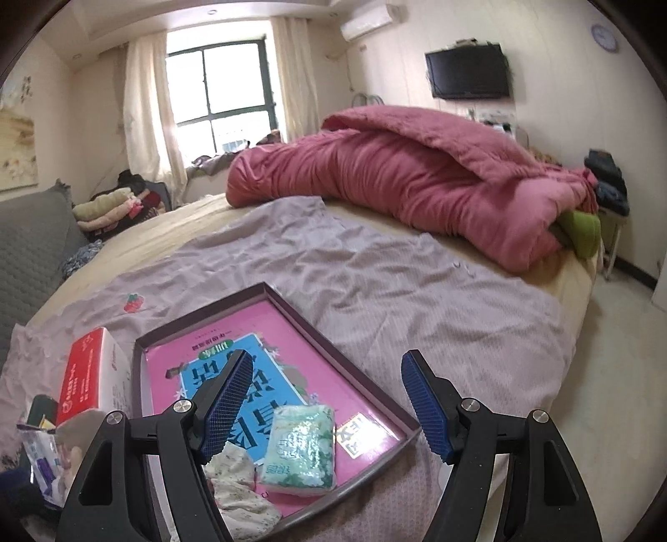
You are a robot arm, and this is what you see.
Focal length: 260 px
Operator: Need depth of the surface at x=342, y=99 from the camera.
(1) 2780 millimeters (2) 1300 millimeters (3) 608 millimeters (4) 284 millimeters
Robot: (1) 2780 millimeters
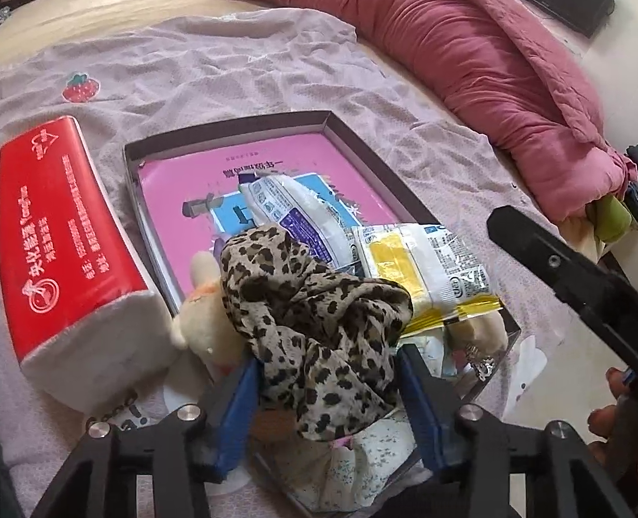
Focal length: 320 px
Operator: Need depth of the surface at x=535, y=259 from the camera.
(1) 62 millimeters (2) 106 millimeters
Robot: (2) 106 millimeters
